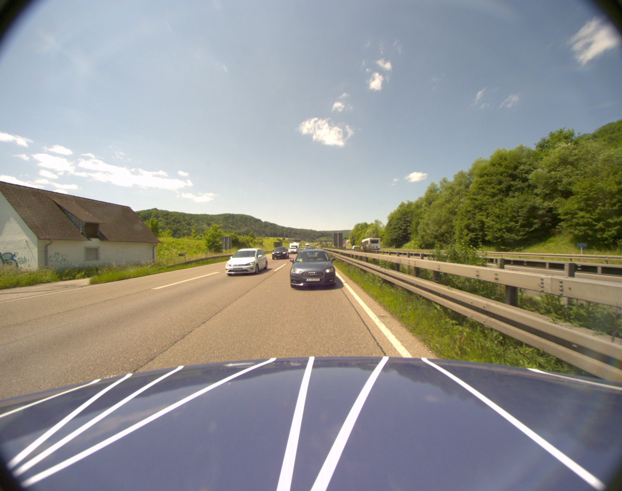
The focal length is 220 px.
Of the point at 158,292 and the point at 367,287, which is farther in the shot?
the point at 158,292

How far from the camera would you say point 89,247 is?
60.4 feet

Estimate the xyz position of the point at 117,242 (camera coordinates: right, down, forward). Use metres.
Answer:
(-18.08, -0.52, 20.32)

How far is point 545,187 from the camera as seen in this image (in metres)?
25.4

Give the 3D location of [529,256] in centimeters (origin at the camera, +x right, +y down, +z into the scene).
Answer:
(1949, 78, 1960)

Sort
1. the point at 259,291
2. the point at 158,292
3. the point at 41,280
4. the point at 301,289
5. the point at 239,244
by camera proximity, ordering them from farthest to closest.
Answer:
the point at 239,244
the point at 41,280
the point at 158,292
the point at 259,291
the point at 301,289

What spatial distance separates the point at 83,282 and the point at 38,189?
10433 mm

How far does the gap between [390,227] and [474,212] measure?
3151 centimetres

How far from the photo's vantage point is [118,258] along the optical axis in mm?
20944

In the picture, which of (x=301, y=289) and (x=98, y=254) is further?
(x=98, y=254)

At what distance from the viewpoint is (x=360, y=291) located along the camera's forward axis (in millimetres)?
7571

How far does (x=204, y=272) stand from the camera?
16169 mm

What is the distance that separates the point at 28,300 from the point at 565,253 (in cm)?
3711

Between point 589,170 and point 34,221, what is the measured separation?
45600 millimetres

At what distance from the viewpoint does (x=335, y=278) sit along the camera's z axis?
426 inches

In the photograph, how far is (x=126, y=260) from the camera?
71.1 feet

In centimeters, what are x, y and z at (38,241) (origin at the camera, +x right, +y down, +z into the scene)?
(-1916, -44, 1526)

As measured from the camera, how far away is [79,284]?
530 inches

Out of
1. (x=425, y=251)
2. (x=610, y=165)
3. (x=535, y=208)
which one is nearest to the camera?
(x=610, y=165)

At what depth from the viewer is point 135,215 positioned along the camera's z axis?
2542 cm

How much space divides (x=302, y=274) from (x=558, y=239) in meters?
31.0

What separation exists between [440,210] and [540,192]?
15.7 meters

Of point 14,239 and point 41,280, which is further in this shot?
point 14,239
